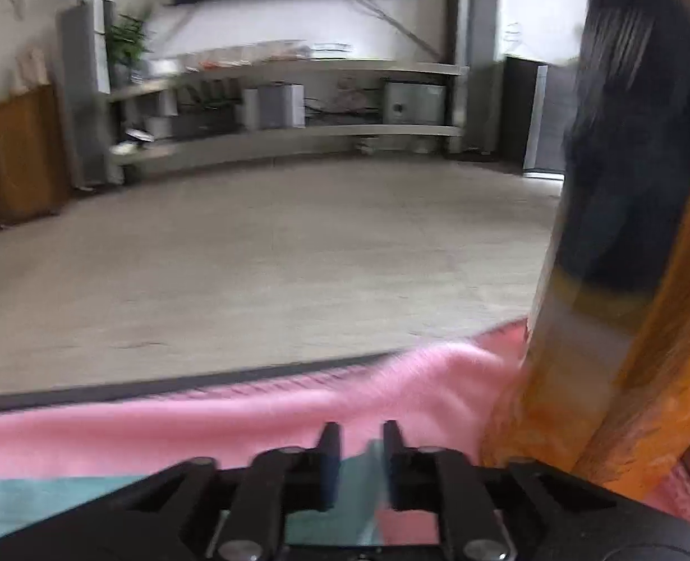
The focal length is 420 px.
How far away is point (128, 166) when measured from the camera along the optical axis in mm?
1791

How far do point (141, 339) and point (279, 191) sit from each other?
2.993ft

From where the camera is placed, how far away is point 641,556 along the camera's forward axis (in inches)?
1.62

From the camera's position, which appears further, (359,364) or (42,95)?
(42,95)

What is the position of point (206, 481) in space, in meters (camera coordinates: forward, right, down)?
(0.076, -0.029, 0.040)

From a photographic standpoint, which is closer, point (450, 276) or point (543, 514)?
point (543, 514)

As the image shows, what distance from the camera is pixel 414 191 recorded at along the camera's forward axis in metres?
1.610

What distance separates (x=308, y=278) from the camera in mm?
1046

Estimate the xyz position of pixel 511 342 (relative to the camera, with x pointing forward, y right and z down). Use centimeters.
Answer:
(24.2, 10.3, 3.7)

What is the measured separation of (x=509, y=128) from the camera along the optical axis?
185.6 cm

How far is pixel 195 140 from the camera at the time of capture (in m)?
1.729

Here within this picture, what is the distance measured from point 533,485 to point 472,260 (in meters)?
1.112

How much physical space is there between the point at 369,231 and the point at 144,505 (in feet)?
4.047

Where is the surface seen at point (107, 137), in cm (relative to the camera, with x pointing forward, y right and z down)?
(162.6, -108.7, -69.0)

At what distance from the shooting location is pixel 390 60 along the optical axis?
1.714 metres

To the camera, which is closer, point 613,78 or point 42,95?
point 613,78

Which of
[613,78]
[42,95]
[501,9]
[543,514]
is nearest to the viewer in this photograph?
[543,514]

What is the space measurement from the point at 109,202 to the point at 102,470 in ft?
5.942

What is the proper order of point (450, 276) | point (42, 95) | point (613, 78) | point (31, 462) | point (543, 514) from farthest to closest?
1. point (42, 95)
2. point (450, 276)
3. point (31, 462)
4. point (613, 78)
5. point (543, 514)

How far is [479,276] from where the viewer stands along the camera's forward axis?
1059 millimetres

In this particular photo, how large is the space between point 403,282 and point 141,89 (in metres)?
1.470

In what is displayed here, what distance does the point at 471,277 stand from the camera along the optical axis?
1.052 metres

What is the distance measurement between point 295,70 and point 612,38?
6.074ft
